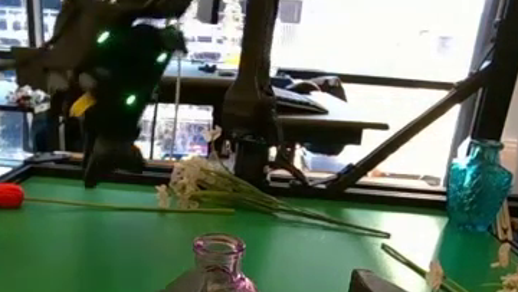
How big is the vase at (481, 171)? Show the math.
Physical size ≈ 13.6 cm
Edges: (475, 231), (485, 139)
Apparent size = √((485 − 475)² + (231 − 139)²) = 93 px
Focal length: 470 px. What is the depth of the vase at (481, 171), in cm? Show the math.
Distance = focal length × physical size ÷ apparent size = 470 × 13.6 ÷ 93 = 68.7 cm
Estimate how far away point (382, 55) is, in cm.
298.1
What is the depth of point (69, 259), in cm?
50.5
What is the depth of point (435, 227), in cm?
69.2
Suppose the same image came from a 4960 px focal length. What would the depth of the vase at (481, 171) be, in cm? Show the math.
Distance = focal length × physical size ÷ apparent size = 4960 × 13.6 ÷ 93 = 725.3 cm
